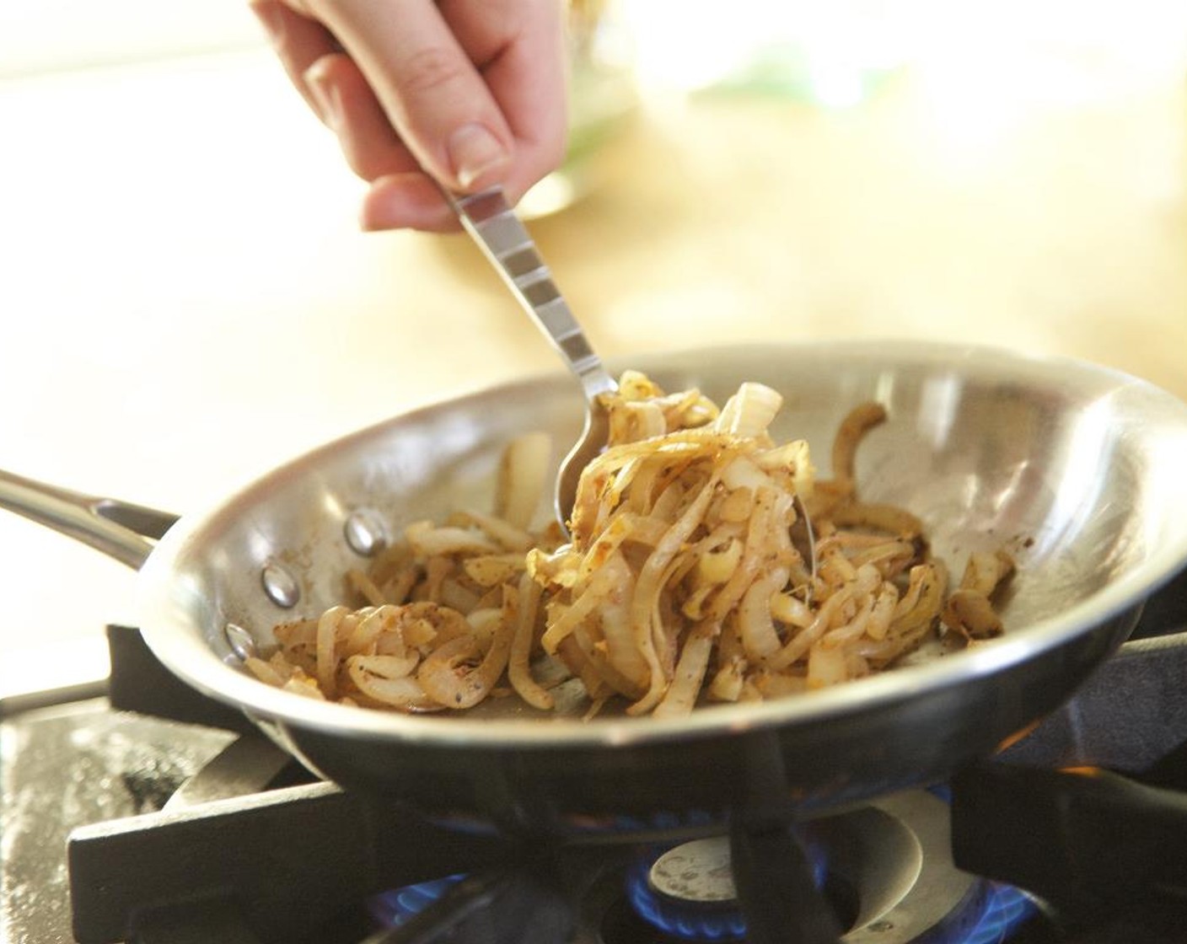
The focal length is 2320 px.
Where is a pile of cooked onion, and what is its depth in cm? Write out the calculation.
Location: (646, 580)
Edge pixels: (248, 662), (1008, 556)
Apparent size = sqrt((1008 - 248)^2 + (662 - 556)^2) = 767 px
Physical size ≈ 18.5 cm
Depth = focal length * physical size / apparent size = 2320 * 18.5 / 767 = 56.0 cm
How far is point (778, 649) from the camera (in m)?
0.54
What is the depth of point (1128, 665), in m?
0.52
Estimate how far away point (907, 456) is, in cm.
62.5
